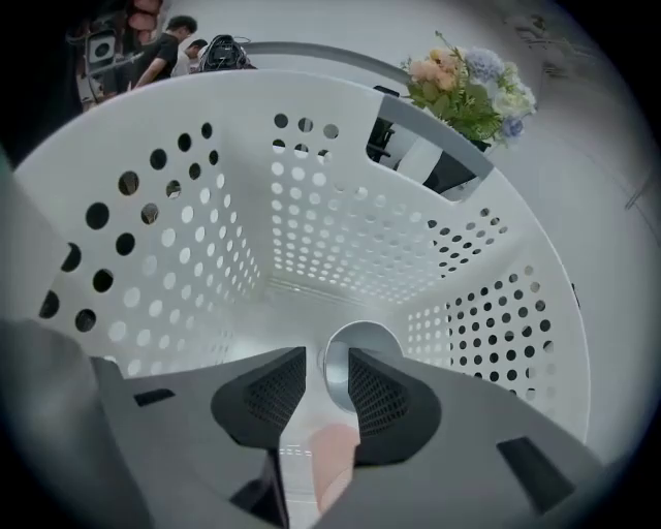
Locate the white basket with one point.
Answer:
[341,227]

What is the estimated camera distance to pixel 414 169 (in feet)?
0.96

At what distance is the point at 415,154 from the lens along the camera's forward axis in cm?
27.3

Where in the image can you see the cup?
(371, 343)

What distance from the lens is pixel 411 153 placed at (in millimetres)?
282

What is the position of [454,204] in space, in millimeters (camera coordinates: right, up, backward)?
(83, 44, -81)

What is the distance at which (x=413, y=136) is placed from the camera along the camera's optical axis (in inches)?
64.63

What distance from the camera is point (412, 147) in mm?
276

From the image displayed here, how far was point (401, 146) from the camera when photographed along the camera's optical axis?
180.0 centimetres

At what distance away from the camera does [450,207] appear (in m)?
0.08

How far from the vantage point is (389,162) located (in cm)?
205.3
